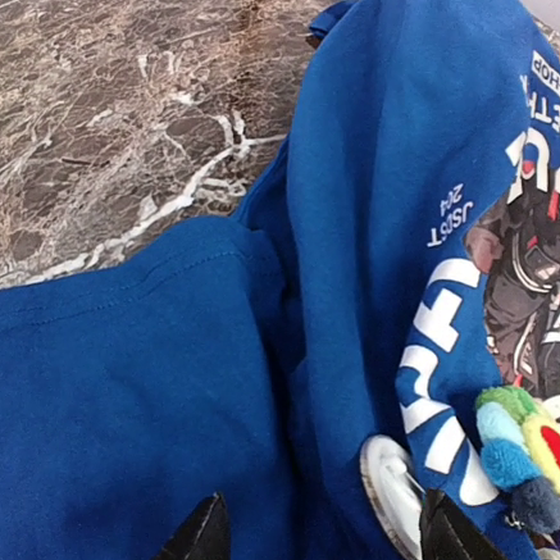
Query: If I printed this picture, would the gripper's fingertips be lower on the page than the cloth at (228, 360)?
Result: Yes.
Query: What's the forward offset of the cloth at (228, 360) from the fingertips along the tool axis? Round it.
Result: About 6 centimeters.
